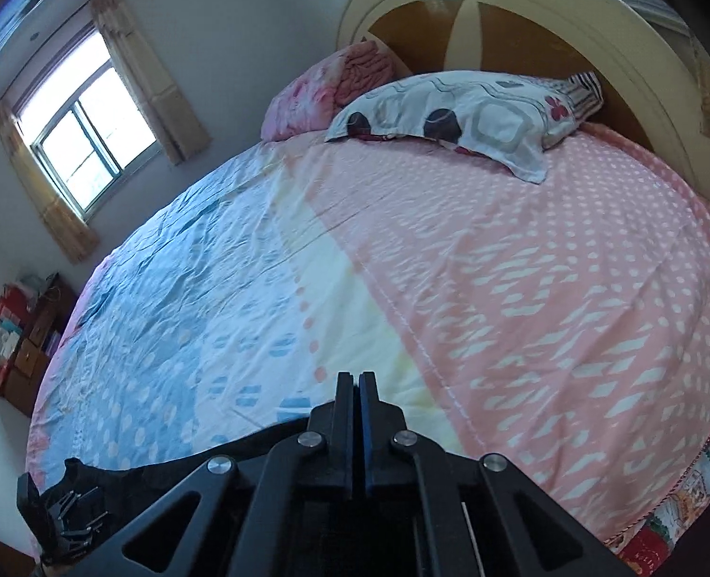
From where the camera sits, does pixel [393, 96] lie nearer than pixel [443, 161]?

no

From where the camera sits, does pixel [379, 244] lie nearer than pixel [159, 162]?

yes

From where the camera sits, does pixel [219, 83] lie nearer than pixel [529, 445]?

no

